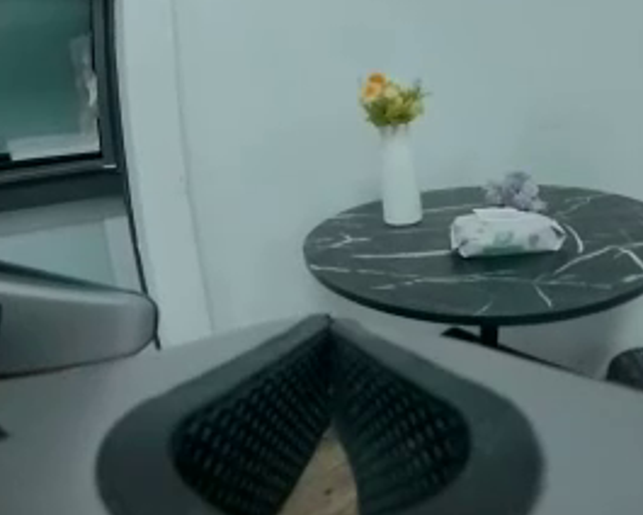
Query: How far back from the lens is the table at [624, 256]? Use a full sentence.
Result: The camera sees the table at [624, 256] at a depth of 49.7 cm.
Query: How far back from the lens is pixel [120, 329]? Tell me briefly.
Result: The camera sees pixel [120, 329] at a depth of 14.7 cm.
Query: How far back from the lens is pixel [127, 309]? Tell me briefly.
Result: The camera sees pixel [127, 309] at a depth of 15.0 cm.
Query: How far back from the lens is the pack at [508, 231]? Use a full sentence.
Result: The camera sees the pack at [508, 231] at a depth of 58.4 cm.
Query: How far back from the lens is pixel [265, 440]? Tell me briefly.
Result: The camera sees pixel [265, 440] at a depth of 9.6 cm.
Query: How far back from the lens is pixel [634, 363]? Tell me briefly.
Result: The camera sees pixel [634, 363] at a depth of 86.4 cm.
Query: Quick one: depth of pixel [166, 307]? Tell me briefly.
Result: Judging by eye, pixel [166, 307] is 82.3 cm from the camera.
